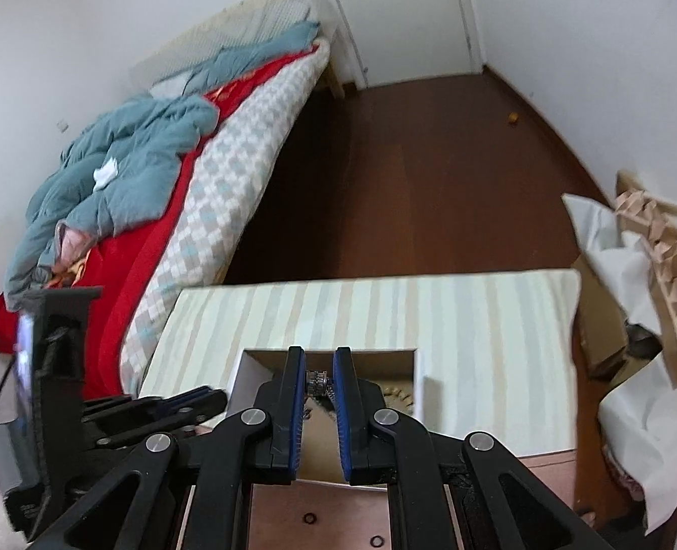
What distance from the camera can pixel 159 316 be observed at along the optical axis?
1.499 ft

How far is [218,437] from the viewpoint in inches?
2.55

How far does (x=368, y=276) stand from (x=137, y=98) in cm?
178.6

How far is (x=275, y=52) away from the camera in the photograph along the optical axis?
4.466 feet

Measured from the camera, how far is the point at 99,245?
2.155ft

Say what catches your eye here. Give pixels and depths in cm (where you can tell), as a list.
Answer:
- thin silver chain [318, 382]
- box [393, 367]: 29.0 cm

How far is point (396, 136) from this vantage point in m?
1.45

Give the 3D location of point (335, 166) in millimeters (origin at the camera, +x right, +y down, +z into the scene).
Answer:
(-10, -519, 1420)

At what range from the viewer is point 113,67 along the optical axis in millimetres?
1617

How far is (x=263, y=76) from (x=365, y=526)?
1.49 meters

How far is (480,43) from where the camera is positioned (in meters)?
1.54

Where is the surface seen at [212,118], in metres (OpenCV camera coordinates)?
(-0.379, -0.485, 0.809)

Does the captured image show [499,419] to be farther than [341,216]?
No

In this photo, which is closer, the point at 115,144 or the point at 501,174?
the point at 115,144

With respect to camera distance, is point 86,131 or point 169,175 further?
point 86,131

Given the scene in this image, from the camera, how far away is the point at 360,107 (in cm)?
178.5

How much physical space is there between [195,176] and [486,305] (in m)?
0.69

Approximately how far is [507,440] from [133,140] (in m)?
1.17
